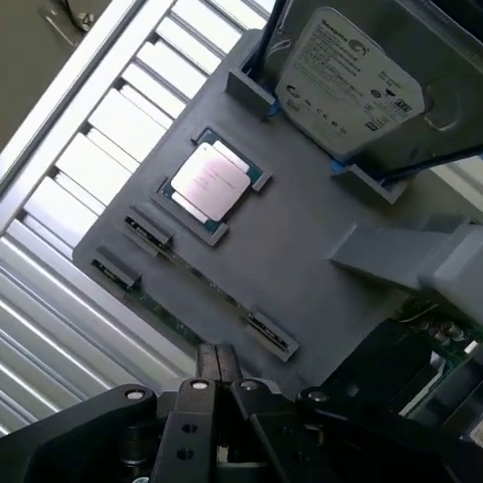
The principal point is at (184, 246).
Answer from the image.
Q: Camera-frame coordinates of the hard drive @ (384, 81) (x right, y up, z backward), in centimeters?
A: (8.3, 6.8, -16.2)
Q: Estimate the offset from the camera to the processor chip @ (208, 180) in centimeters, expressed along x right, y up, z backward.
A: (1.6, 4.3, -26.3)
